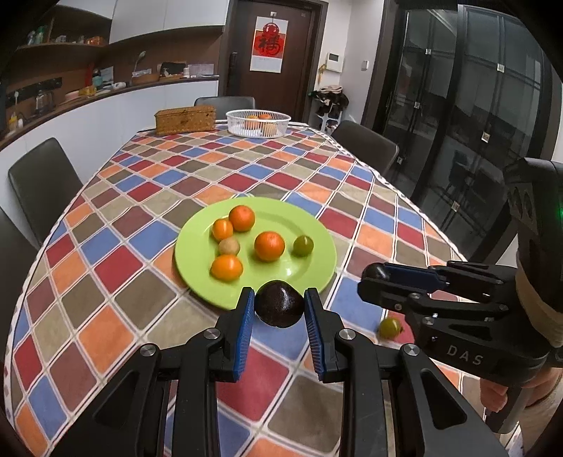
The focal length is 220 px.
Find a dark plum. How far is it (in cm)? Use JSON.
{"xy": [279, 304], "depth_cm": 11.4}
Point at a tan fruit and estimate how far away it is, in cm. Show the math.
Position in the image: (229, 246)
Opposite edges: (218, 245), (240, 245)
Apparent size = 240 - 218 = 22 px
Real size ~ 2.8 cm
Distance from the camera = focal length * real size / apparent size = 220 * 2.8 / 22 = 28.0 cm
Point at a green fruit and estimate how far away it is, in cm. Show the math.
Position in the image: (303, 245)
Opposite edges: (301, 257), (305, 235)
Apparent size = sqrt((305 - 301)**2 + (257 - 235)**2) = 22 px
Real size ~ 3.0 cm
Distance from the camera = focal length * real size / apparent size = 220 * 3.0 / 22 = 30.0 cm
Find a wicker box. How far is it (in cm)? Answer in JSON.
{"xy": [185, 120], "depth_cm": 71.4}
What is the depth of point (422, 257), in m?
0.345
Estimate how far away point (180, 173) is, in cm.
46.7
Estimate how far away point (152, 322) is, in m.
0.201
